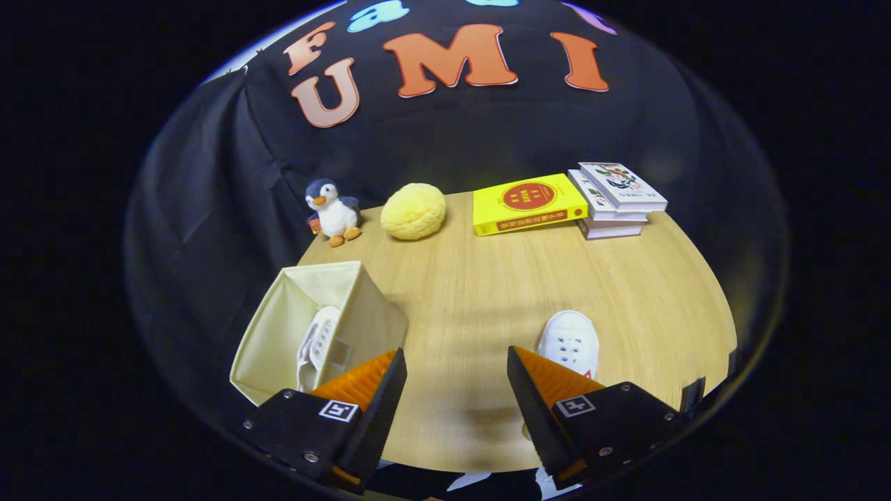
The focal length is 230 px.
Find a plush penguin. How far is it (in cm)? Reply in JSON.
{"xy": [333, 211], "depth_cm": 59.7}
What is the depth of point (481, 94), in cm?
50.9
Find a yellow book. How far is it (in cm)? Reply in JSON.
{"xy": [527, 202], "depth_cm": 51.3}
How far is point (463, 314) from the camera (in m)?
0.394
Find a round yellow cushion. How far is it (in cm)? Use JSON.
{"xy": [413, 211], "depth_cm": 51.5}
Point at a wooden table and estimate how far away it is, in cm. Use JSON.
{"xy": [487, 278], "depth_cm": 44.3}
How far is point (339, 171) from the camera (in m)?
0.816
